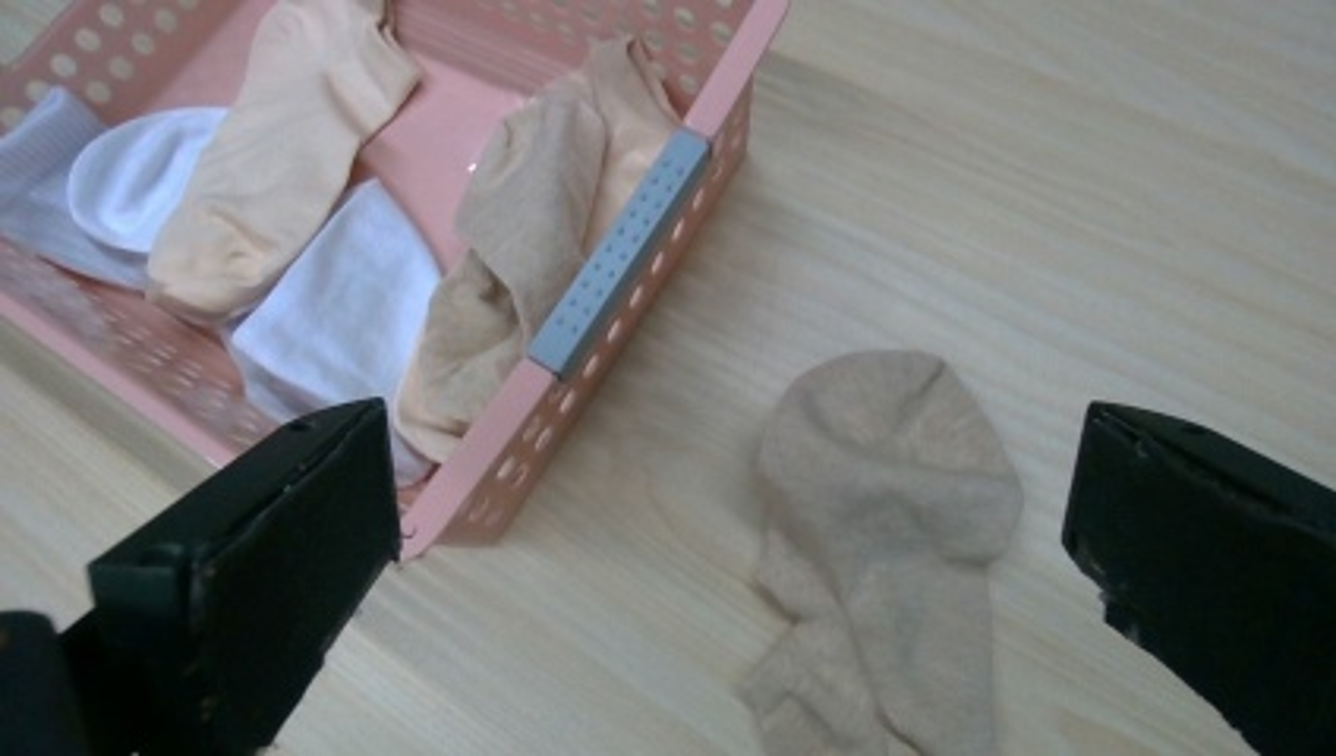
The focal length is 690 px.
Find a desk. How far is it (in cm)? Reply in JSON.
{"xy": [1022, 174], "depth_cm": 27.0}
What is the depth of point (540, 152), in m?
0.25
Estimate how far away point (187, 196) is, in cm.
28.6
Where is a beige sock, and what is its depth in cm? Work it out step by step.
Position in the image: (883, 521)
Endpoints: (761, 547), (994, 563)
Size in the image = √((994 - 761)² + (563 - 547)²) = 234 px
Physical size ≈ 7.7 cm
Depth = focal length · physical size / size in the image = 690 · 7.7 / 234 = 22.7 cm
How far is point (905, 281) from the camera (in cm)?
26.1
